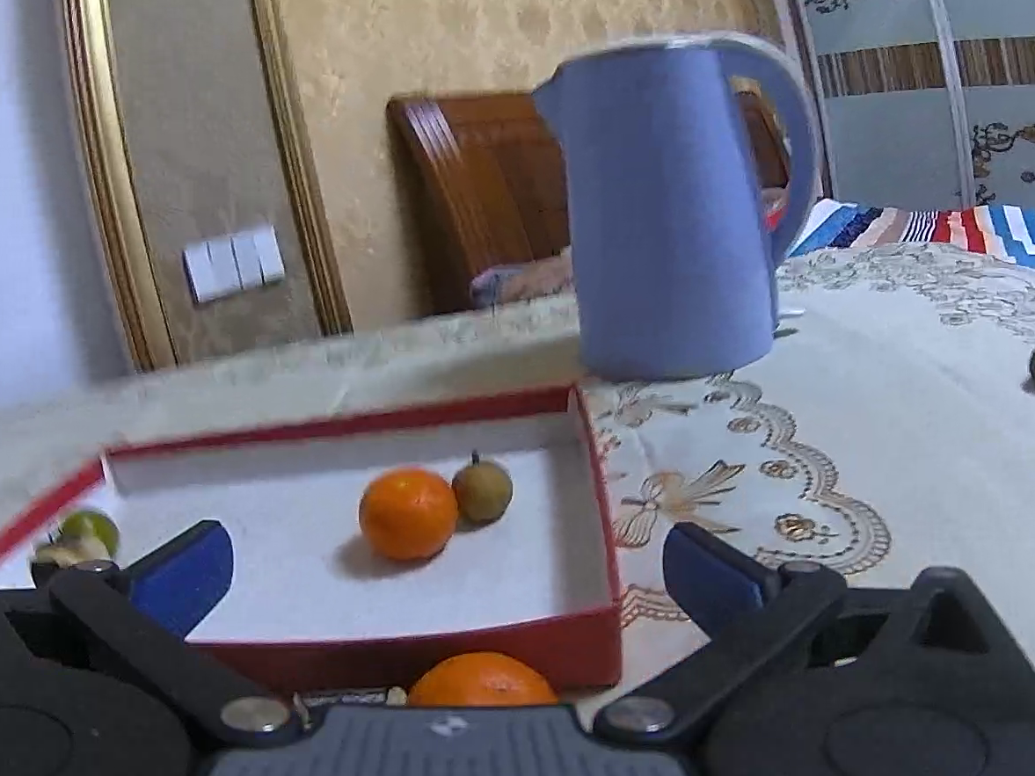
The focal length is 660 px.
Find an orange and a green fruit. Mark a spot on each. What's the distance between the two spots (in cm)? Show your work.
Orange: at (410, 506), depth ~ 27.3 cm
Green fruit: at (483, 486), depth ~ 29.7 cm
Difference in the image plane ~ 3.2 cm
Depth difference = 29.7 - 27.3 = 2.4 cm
Total distance = sqrt(difference in the image plane**2 + depth difference**2) = sqrt(3.2**2 + 2.4**2) = 4.0 cm
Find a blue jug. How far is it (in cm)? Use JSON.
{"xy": [678, 252], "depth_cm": 41.5}
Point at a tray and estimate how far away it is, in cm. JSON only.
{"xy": [317, 613], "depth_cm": 25.7}
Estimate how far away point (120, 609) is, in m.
0.074
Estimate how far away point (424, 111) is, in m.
1.322
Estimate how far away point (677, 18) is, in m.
2.021
